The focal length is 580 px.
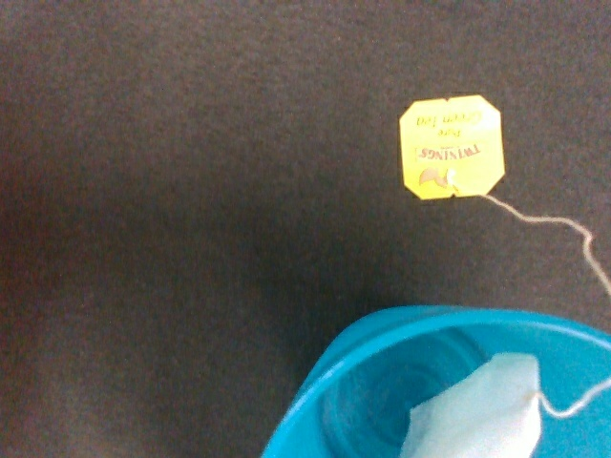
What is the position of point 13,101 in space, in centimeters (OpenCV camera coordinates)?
(-8.6, -3.8, 17.2)

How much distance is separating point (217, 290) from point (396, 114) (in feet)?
0.242

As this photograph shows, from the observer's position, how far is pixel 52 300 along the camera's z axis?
17.2 cm

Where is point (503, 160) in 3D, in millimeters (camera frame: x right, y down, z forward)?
(57, -20, 169)

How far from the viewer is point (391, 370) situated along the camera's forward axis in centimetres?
17.0

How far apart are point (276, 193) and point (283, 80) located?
3.3 cm

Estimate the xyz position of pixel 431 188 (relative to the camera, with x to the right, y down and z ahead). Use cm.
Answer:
(3.6, -1.2, 16.9)

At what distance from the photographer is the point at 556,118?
16.9 centimetres

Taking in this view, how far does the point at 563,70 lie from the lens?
169 mm

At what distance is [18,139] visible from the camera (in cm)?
17.2

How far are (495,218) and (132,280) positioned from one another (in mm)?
108

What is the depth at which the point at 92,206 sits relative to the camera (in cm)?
17.2

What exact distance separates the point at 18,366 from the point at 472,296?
0.135 metres

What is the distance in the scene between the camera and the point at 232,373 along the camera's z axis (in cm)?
17.2

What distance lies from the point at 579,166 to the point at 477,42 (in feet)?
0.152

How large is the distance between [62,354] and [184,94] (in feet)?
0.277

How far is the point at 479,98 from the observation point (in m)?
0.169

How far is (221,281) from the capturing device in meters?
0.171
